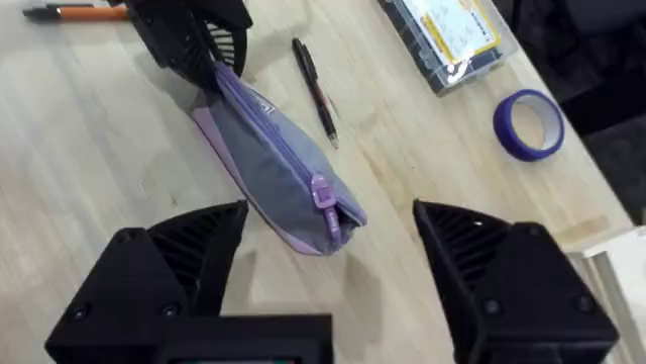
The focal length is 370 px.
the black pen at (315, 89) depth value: 0.443 metres
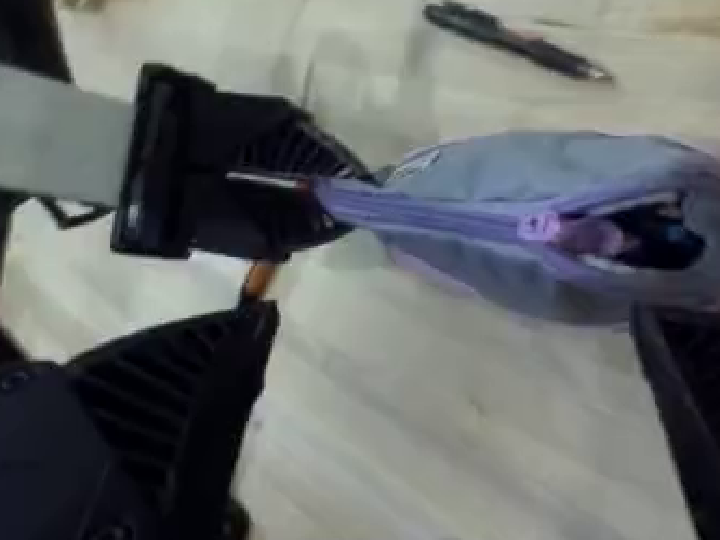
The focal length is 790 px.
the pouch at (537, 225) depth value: 0.287 metres
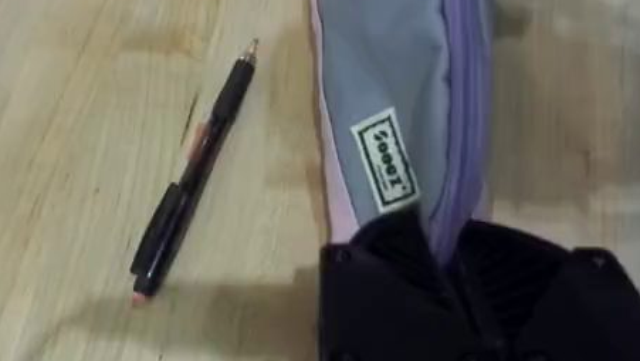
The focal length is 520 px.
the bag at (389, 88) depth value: 0.212 metres
